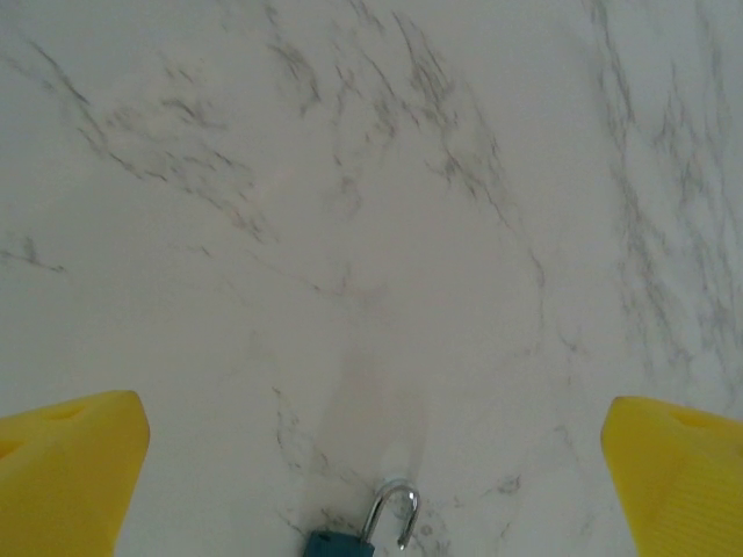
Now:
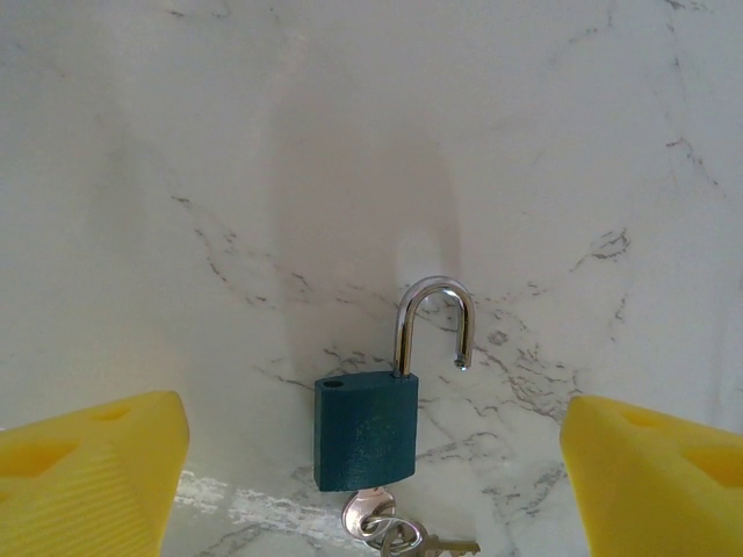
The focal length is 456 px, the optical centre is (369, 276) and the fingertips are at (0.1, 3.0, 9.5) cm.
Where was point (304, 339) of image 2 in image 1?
[312, 499]
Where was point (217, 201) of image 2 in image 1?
[296, 397]
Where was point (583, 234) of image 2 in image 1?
[494, 473]
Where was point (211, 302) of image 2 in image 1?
[268, 459]
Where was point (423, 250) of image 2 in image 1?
[399, 459]
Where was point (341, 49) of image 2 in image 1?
[393, 328]
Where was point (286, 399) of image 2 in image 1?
[287, 539]
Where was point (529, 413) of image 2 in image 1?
out of view
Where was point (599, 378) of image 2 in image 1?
out of view
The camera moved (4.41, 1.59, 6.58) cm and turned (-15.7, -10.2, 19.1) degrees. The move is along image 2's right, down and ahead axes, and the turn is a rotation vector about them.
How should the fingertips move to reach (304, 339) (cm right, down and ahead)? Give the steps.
Same point in image 1: (312, 499)
Lens distortion: small
With the camera's turn undone = (312, 499) rotated by (15.7, 10.2, -19.1) degrees = (444, 355)
Disparity in x = 444 - 304 = 140 px
Pixels from centre = 444 - 369 = 75 px
Depth = (focal length × move right - pixels from centre × move ahead) / disparity = (456 × 4.41 - 75 × 6.58) / 140 = (2010.96 - 493.5) / 140 = 1517.46 / 140 = 10.8 cm
Right of the camera = (x - centre x) × depth / focal length = (304 - 369) × 10.8 / 456 = -1.5 cm
Down from the camera = (y - centre y) × depth / focal length = (339 - 276) × 10.8 / 456 = 1.5 cm
From the fingertips = (right, down, depth) - fingertips = (-1.5, 1.5, 10.8) - (0.1, 3.0, 9.5) = (-1.6, -1.5, 1.3) cm
Between the fingers? no
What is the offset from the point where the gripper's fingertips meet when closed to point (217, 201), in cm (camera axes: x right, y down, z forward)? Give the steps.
Same point in image 1: (296, 397)
Lens distortion: small
With the camera's turn undone = (296, 397) rotated by (15.7, 10.2, -19.1) degrees = (399, 274)
Disparity in x = 399 - 217 = 182 px
Pixels from centre = 399 - 369 = 30 px
Depth = (focal length × move right - pixels from centre × move ahead) / disparity = (456 × 4.41 - 30 × 6.58) / 182 = (2010.96 - 197.4) / 182 = 1813.56 / 182 = 10.0 cm
Right of the camera = (x - centre x) × depth / focal length = (217 - 369) × 10.0 / 456 = -3.3 cm
Down from the camera = (y - centre y) × depth / focal length = (201 - 276) × 10.0 / 456 = -1.6 cm
From the fingertips = (right, down, depth) - fingertips = (-3.3, -1.6, 10.0) - (0.1, 3.0, 9.5) = (-3.4, -4.6, 0.5) cm
Between the fingers? no
